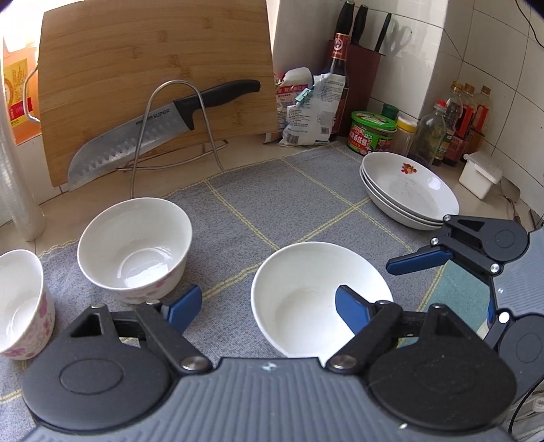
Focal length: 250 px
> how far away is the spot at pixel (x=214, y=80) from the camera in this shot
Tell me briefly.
I'd say 31.0 cm.
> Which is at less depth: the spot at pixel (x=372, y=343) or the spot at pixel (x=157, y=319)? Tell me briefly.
The closer one is the spot at pixel (x=372, y=343).
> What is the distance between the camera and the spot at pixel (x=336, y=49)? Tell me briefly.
The spot at pixel (x=336, y=49) sits about 40.6 cm away.
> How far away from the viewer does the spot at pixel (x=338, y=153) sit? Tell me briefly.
Estimated at 48.1 cm.
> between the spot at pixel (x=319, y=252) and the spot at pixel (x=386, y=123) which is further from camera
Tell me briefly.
The spot at pixel (x=386, y=123), it's more distant.
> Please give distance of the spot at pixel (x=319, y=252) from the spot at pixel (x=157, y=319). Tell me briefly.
I'd say 15.5 cm.
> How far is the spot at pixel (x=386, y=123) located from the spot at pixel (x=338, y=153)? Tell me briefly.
It's about 12.9 cm.
